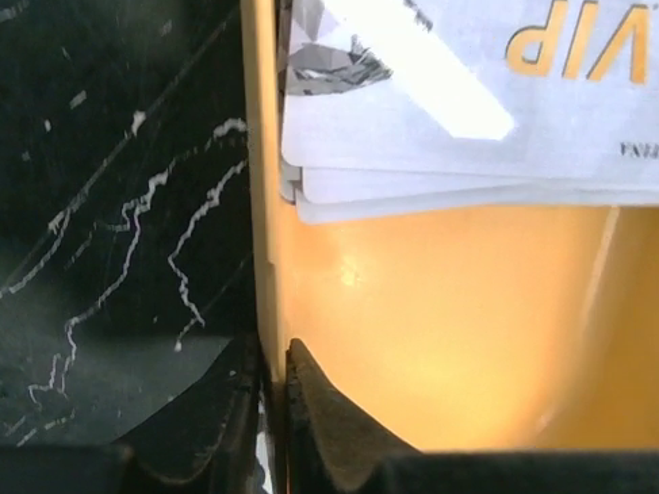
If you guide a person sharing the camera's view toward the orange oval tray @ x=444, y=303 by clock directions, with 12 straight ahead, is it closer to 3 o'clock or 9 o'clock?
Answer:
3 o'clock
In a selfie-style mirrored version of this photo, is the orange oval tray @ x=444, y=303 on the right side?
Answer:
No
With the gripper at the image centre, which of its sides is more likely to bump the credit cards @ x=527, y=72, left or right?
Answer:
Right
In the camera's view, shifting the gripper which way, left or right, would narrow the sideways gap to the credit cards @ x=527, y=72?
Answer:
Right
